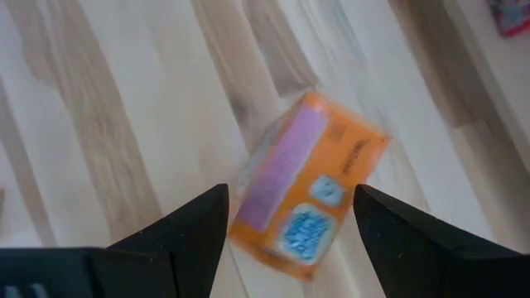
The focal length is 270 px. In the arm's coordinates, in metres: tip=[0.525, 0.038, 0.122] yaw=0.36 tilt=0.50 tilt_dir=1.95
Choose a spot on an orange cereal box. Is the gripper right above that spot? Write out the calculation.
Orange cereal box: at (323, 153)
Spot straight below the gripper: (291, 196)
Offset right in the image ≈ 0.013 m
Offset up in the image ≈ 0.018 m
Image right, in the arm's axes = (cos(yaw), sin(yaw)) = (cos(0.36), sin(0.36)) = (0.936, 0.352)
Image up, in the arm's axes = (-sin(yaw), cos(yaw)) = (-0.352, 0.936)
Move = offset right · image right + offset up · image up = 0.013 · (0.936, 0.352) + 0.018 · (-0.352, 0.936) = (0.006, 0.021) m
Goal = tip + move = (0.525, 0.038) + (0.006, 0.021) = (0.531, 0.059) m
Length of the move = √(0.006² + 0.021²) = 0.022 m
Lined up (within 0.02 m)? 0.022 ≥ 0.02, so no
